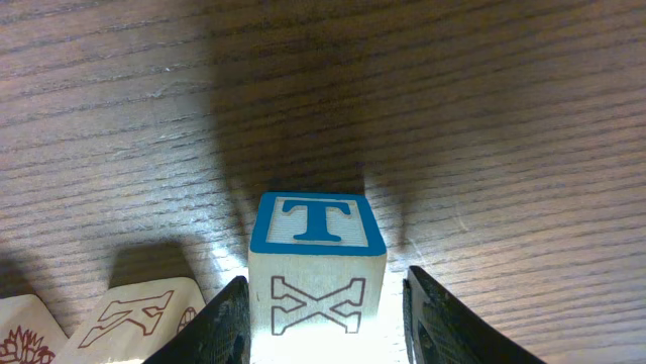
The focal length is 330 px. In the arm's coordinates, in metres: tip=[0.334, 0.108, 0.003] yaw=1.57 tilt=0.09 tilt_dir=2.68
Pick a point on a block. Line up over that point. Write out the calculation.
Block: pixel (32, 337)
Where the gripper would land: (319, 300)
Offset right in the image ≈ -0.089 m
Offset up in the image ≈ -0.016 m
Image right, in the arm's axes = (cos(yaw), sin(yaw)) = (cos(1.57), sin(1.57)) = (0.001, 1.000)
Image up, in the arm's axes = (-sin(yaw), cos(yaw)) = (-1.000, 0.001)
Move = offset right × image right + offset up × image up = -0.089 × (0.001, 1.000) + (-0.016) × (-1.000, 0.001) = (0.016, -0.089) m
Target = tip + move = (0.334, 0.108) + (0.016, -0.089) = (0.350, 0.019) m
Length of the move = √(0.016² + (-0.089)²) = 0.090 m
Lined up to begin with (within 0.02 m)? 0.090 ≥ 0.02, so no
